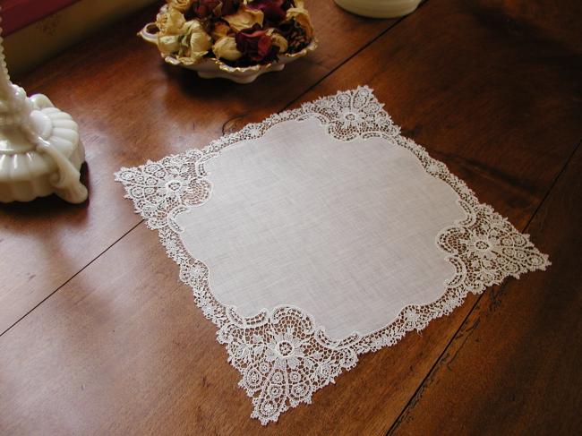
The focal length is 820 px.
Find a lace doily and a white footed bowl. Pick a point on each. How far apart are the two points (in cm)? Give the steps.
Lace doily: at (287, 327), depth: about 76.3 cm
White footed bowl: at (222, 67), depth: about 91.4 cm
Difference across the image: about 28.1 cm
Depth difference = 91.4 - 76.3 = 15.1 cm
Straight-line distance = sqrt(difference across the image^2 + depth difference^2) = sqrt(28.1^2 + 15.1^2) = 31.9 cm
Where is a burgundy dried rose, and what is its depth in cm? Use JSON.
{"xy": [256, 45], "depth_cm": 90.7}
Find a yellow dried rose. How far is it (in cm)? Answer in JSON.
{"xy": [194, 43], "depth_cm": 90.7}
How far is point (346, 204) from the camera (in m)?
0.851
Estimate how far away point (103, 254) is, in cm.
80.1
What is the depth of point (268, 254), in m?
0.808
